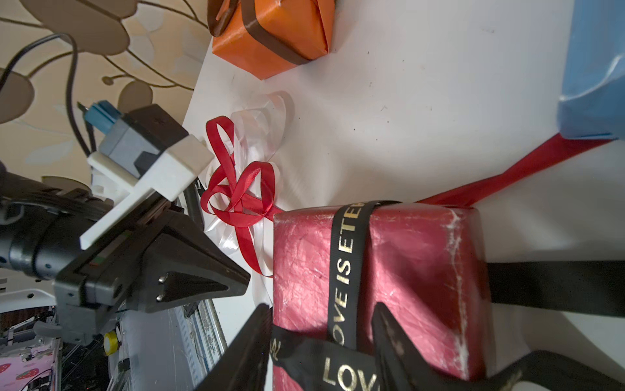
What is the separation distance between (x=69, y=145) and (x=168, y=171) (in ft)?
2.068

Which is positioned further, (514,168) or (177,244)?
(177,244)

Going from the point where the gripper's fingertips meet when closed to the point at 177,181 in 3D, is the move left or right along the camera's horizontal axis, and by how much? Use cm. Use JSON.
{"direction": "left", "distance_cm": 8.8}

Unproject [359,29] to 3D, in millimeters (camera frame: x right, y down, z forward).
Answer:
(43, -154, 223)

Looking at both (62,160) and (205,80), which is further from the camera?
(62,160)

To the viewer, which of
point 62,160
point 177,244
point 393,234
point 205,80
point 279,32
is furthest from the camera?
point 62,160

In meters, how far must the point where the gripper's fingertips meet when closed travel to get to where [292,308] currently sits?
0.072

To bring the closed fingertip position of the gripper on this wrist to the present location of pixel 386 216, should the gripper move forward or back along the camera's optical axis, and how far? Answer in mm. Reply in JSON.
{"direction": "forward", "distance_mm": 28}

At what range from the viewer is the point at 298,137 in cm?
26.6

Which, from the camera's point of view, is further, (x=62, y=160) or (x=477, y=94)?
(x=62, y=160)

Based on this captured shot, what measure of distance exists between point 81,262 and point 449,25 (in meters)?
0.305

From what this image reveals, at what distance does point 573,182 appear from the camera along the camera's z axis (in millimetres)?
128

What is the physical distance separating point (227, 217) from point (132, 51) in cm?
44.5

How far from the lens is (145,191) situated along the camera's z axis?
139 mm

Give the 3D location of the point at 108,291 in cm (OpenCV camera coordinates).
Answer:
(-13.4, 6.0, 14.0)

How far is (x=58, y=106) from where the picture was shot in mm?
465

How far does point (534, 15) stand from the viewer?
0.466ft

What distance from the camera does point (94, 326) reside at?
5.86 inches

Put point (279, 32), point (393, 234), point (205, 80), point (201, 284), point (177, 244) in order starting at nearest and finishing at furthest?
point (393, 234) < point (177, 244) < point (201, 284) < point (279, 32) < point (205, 80)

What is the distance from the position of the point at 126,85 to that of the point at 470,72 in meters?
0.670

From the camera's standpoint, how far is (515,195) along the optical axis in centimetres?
14.3

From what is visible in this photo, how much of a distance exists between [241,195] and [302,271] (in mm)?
202

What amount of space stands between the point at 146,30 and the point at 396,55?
1.838 feet

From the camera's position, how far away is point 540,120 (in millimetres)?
137

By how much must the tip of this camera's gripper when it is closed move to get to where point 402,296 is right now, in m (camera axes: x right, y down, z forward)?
(0.044, 0.001, 0.019)

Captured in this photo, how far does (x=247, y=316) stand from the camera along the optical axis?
1.029 ft

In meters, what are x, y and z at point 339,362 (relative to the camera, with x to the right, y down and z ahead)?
(0.012, 0.091, 0.125)
